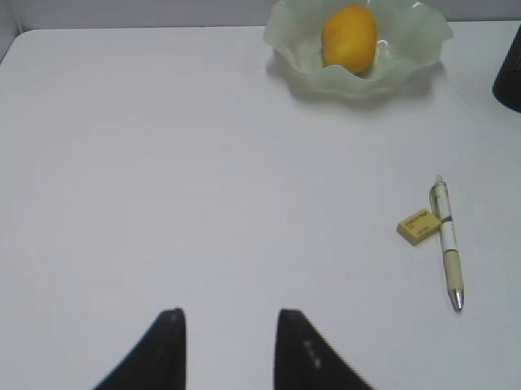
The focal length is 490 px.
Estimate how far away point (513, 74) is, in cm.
53.2
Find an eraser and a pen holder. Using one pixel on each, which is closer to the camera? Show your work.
Eraser: at (421, 225), depth ≈ 42.9 cm
Pen holder: at (516, 81), depth ≈ 52.9 cm
Comparison: 42.9 < 52.9
Closer to the camera: eraser
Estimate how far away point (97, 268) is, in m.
0.424
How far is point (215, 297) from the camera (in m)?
0.401
